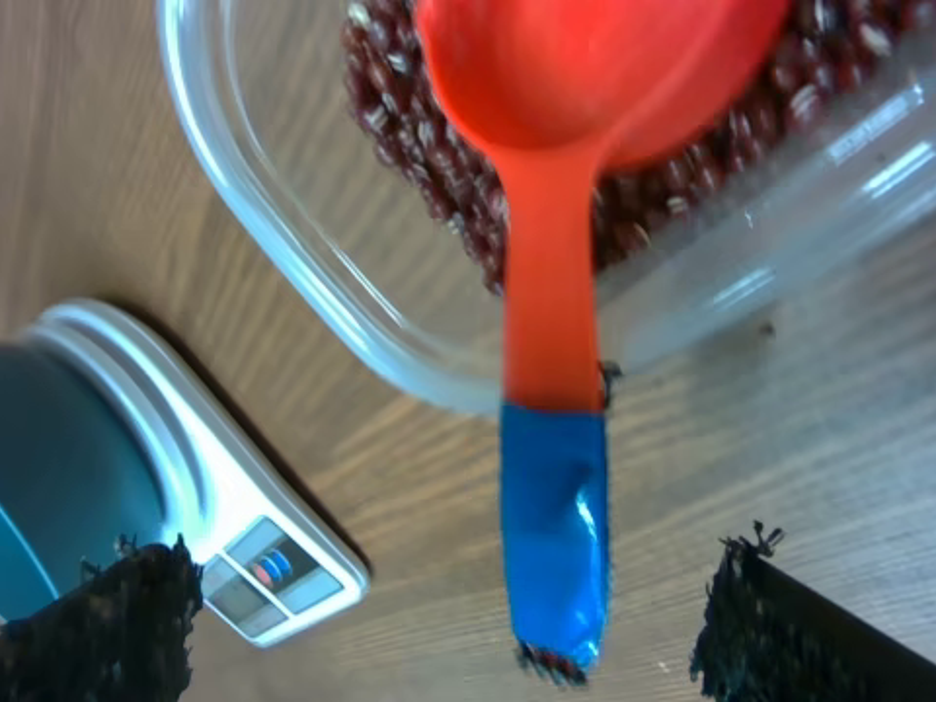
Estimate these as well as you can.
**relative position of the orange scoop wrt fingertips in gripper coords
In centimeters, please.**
2.2 centimeters right, 6.7 centimeters up and 4.7 centimeters forward.

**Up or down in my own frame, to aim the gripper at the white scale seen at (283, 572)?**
You'd move down.

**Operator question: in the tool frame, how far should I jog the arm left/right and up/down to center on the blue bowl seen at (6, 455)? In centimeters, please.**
The gripper should go 17.8 centimeters left and 6.9 centimeters down.

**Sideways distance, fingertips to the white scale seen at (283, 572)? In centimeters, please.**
My estimate is 9.2 centimeters left.

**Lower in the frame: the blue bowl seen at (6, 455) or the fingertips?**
In the frame, the fingertips appear lower than the blue bowl seen at (6, 455).

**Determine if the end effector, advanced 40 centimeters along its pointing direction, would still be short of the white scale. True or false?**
false

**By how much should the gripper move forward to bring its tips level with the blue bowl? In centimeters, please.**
13.3 centimeters in the pointing direction.

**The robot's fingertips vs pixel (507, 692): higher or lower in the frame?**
In the frame, the robot's fingertips appear higher than pixel (507, 692).

